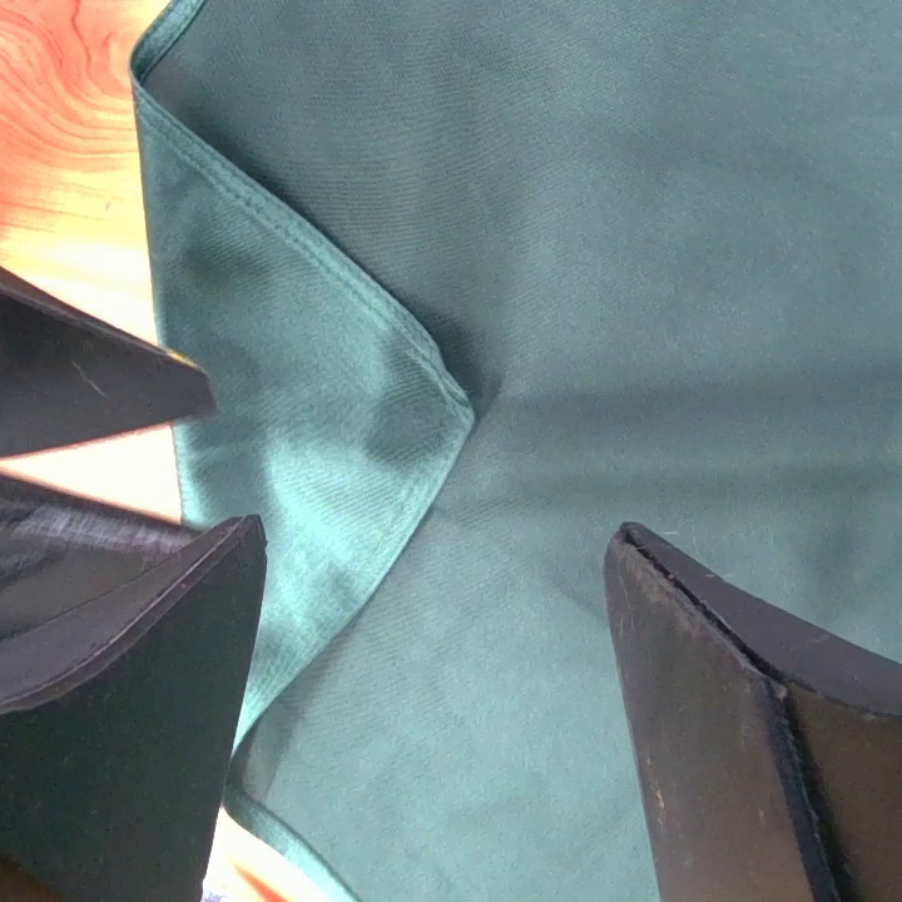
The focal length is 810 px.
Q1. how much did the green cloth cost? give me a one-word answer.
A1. unknown

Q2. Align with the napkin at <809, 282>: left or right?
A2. Right

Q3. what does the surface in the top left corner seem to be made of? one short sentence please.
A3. it looks like wood, or something with a wood-grain pattern.

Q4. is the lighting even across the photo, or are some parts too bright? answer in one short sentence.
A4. it's uneven, with parts of the surface on the left looking washed out.

